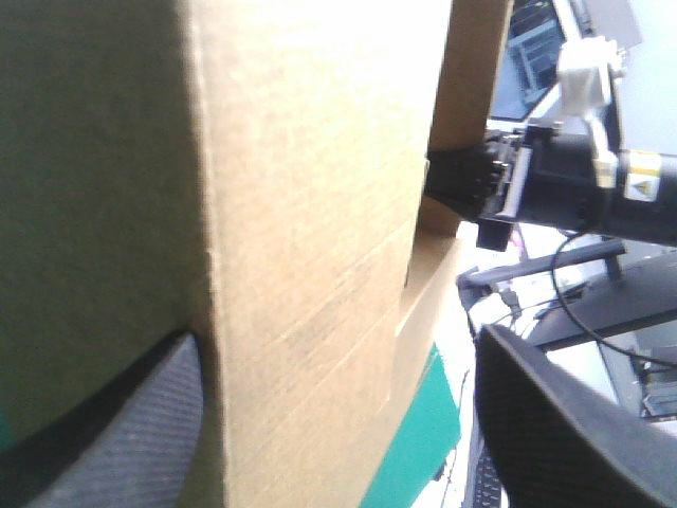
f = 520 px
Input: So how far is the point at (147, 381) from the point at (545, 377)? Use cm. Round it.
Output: 7 cm
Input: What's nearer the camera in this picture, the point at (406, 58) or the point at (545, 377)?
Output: the point at (545, 377)
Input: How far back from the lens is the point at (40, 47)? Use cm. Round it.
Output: 10 cm
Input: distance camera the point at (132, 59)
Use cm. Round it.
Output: 10 cm
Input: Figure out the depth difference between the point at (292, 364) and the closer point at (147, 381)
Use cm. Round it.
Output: 6 cm
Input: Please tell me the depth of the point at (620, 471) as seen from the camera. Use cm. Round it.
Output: 6 cm
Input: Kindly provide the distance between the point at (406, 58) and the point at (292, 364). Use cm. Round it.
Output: 10 cm
